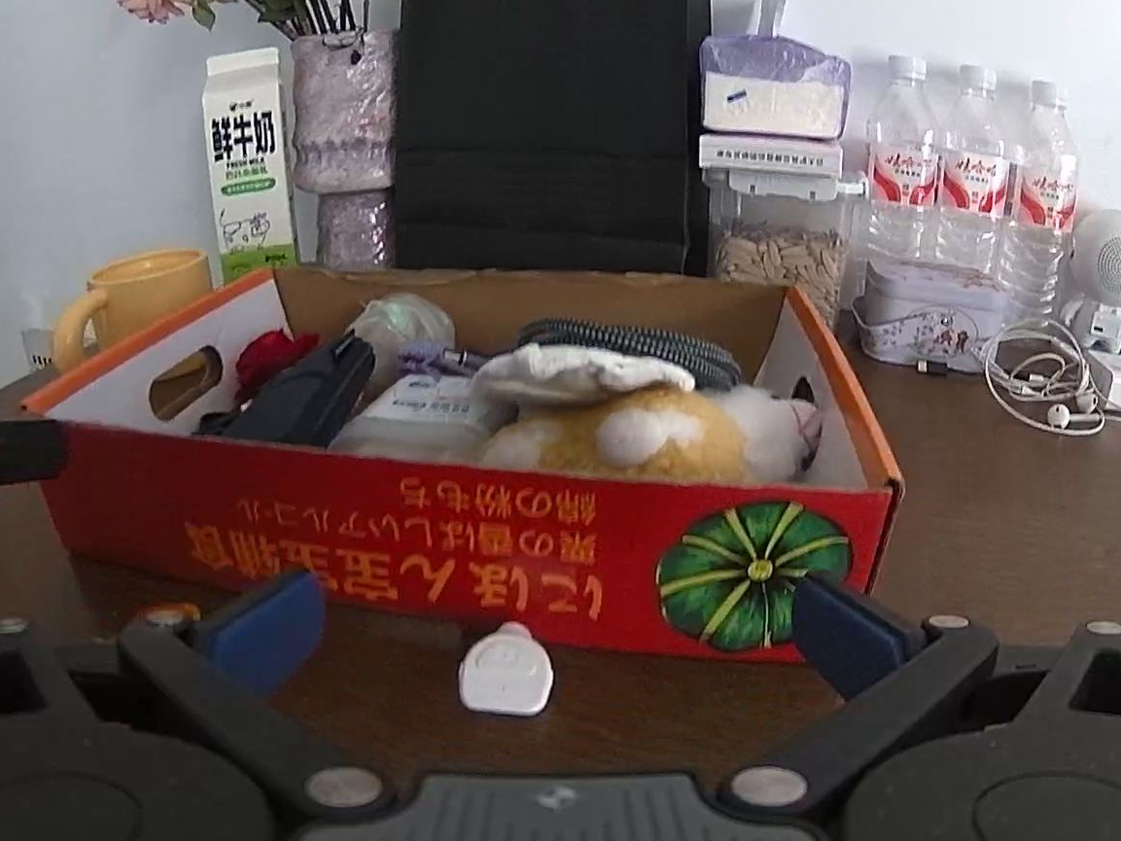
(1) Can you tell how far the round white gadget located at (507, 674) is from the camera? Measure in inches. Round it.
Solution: 8
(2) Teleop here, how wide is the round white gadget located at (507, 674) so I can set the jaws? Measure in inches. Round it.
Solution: 1
